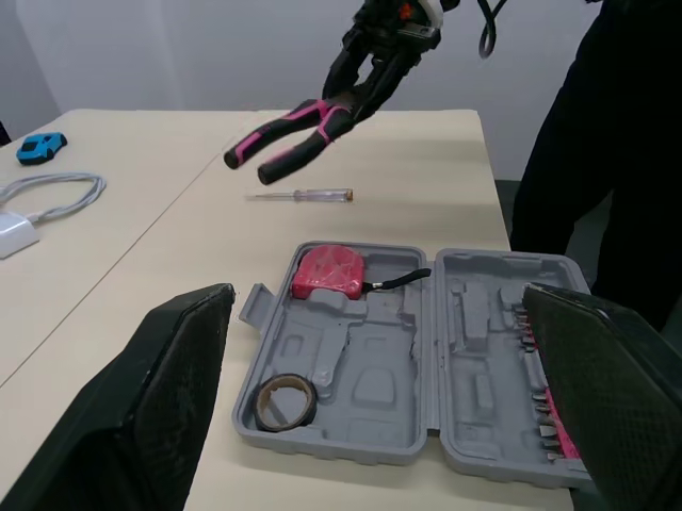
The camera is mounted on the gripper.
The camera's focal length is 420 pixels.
**Question:** For this image, determine the depth of the spot at pixel [552, 369]. I need it in inches. A rough figure will do. Leave out the unit.
**Answer:** 3

**Question:** Does the spot at pixel [547, 327] or the spot at pixel [130, 251] sit farther from the camera?
**Answer:** spot at pixel [130, 251]

**Question:** Can you tell how far the spot at pixel [48, 199] is from the camera? I need it in inches. A rough figure will do. Leave out the unit.
**Answer:** 21

**Question:** How far does the spot at pixel [54, 214] lie from the point of view of this shot? I need it in inches. A rough figure will do. Leave out the unit.
**Answer:** 19

**Question:** camera to the spot at pixel [210, 346] distance pls
I need it in inches. A rough figure will do. Leave out the unit.
**Answer:** 3

**Question:** Quick one: depth of the spot at pixel [189, 326]? I need it in inches. A rough figure will do. Leave out the unit.
**Answer:** 3

**Question:** Estimate the real-world distance between the spot at pixel [547, 327] and the spot at pixel [130, 251]. I need it in inches. A rough figure will do. Leave out the unit.
**Answer:** 17

